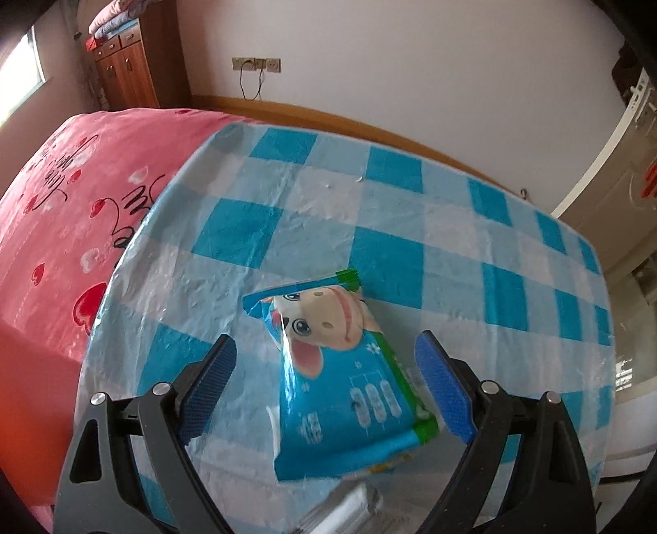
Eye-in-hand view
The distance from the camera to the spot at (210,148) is 21.4cm.
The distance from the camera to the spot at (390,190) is 21.3cm.
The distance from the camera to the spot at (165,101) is 119.9cm.
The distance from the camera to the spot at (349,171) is 21.9cm.
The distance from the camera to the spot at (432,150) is 115.1cm.
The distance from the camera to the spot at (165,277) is 15.5cm.
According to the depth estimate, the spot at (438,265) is 18.1cm from the camera.
